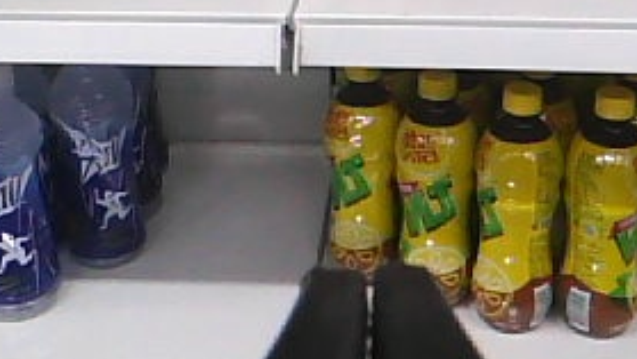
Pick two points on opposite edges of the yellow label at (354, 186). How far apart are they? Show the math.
Physical span ≈ 4.9 cm
Edges: (332, 186), (391, 186)
Span in pixels = 391 − 332 = 59 px
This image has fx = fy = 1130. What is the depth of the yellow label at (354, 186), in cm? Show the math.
Distance from the camera = focal length × physical span / span in pixels = 1130 × 4.9 / 59 = 93.8 cm
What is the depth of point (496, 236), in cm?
87.9
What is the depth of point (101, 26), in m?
0.753
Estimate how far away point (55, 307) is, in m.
0.951
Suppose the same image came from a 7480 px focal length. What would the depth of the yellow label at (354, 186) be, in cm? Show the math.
Distance from the camera = focal length × physical span / span in pixels = 7480 × 4.9 / 59 = 621.2 cm
